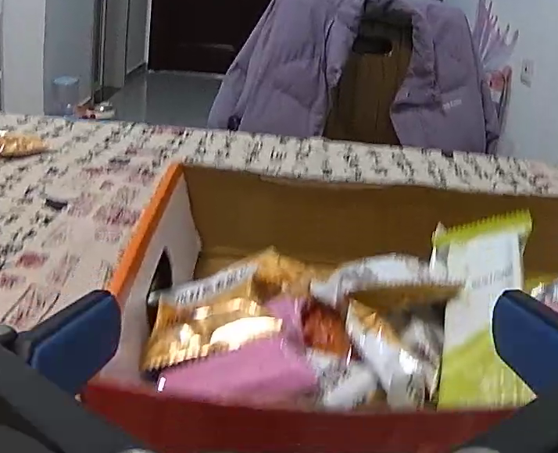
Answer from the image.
i need the depth for the point at column 43, row 267
Give it in mm.
Answer:
377 mm
If you stretched a string from the point at column 365, row 388 straight to the point at column 482, row 125, how long would it be, in mm?
Answer:
1118 mm
How far apart, point to point, are the point at column 21, row 266 and the point at column 43, row 267, in mm?
Answer:
16 mm
Could you check if the point at column 363, row 342 is closer to the camera than 400 mm? True or false?
Answer:
true
From the camera, how far is the point at column 338, row 326, in mm?
Answer:
284 mm
how far away is the point at column 21, row 266 from the camera in this shot
Give it in mm.
Answer:
374 mm
Okay, how far behind the point at column 365, row 388 does the point at column 482, row 125 sit, in mm?
Answer:
997 mm
